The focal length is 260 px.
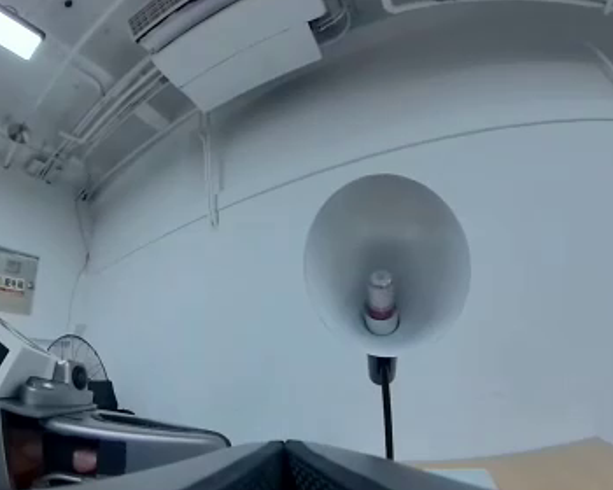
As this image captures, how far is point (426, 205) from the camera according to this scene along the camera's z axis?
0.782 feet

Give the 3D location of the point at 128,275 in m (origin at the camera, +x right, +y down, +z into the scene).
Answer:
(-1.397, 0.182, 1.835)

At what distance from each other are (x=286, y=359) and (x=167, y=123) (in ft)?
7.342

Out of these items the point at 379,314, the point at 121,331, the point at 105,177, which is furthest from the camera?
the point at 105,177

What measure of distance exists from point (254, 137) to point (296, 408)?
1649 mm

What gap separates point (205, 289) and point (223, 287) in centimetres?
13.4

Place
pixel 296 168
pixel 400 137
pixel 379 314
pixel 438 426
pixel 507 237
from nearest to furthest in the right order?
pixel 379 314, pixel 438 426, pixel 507 237, pixel 400 137, pixel 296 168

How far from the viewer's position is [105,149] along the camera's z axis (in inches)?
86.77

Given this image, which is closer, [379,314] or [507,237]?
[379,314]

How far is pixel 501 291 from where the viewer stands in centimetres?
89.5

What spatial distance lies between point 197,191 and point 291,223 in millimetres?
836

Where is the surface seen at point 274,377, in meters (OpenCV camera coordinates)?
(-0.149, 0.605, 1.105)

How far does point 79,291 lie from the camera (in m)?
2.049

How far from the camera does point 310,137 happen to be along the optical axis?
5.102ft

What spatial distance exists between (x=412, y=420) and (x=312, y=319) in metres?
0.600

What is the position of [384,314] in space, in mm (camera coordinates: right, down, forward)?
(87, 74, 280)

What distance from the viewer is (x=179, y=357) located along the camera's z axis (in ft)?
4.460

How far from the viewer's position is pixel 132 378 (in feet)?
4.827

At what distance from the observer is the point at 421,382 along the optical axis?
2.877ft

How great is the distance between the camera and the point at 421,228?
0.829 ft

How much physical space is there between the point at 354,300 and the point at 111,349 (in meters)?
2.231

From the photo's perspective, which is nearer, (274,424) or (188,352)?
(274,424)

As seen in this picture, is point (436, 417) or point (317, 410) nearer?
point (436, 417)
